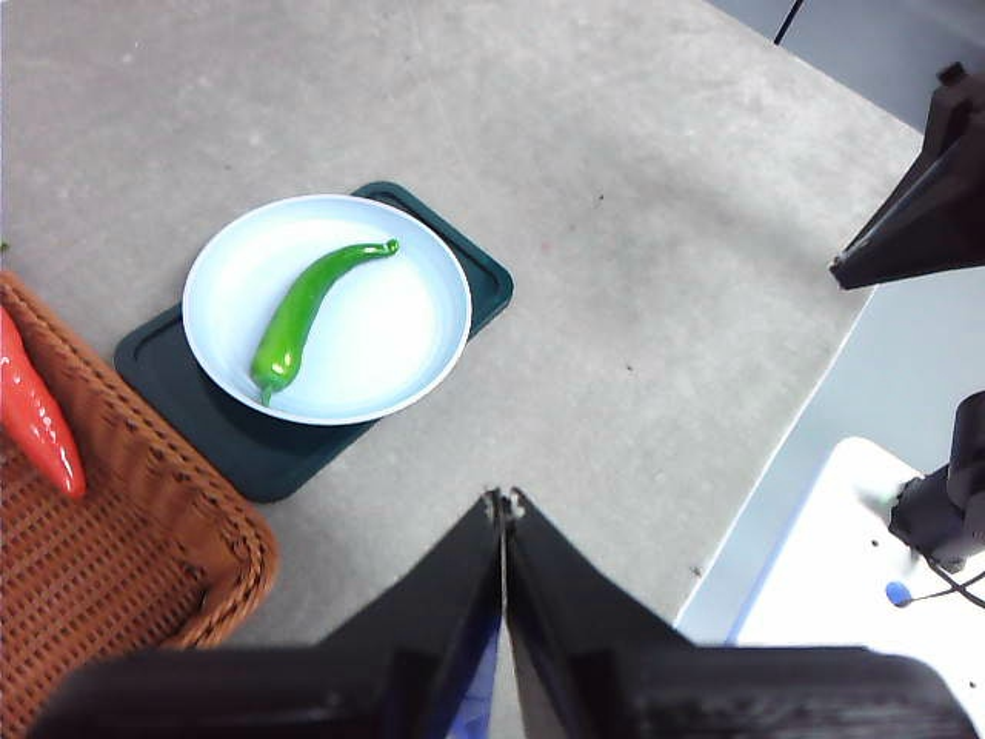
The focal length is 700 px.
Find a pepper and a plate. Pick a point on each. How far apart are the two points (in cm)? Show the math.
Pepper: pixel (274, 365), depth ≈ 47.5 cm
Plate: pixel (388, 334), depth ≈ 53.0 cm
Offset in the image plane ≈ 7.2 cm
Depth offset = 53.0 - 47.5 = 5.5 cm
Total distance = √(offset in the image plane² + depth offset²) = √(7.2² + 5.5²) = 9.1 cm
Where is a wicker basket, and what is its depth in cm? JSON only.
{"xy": [162, 558], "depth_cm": 41.3}
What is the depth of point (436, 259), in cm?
56.1
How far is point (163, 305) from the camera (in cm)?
51.4
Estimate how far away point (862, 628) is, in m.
0.48
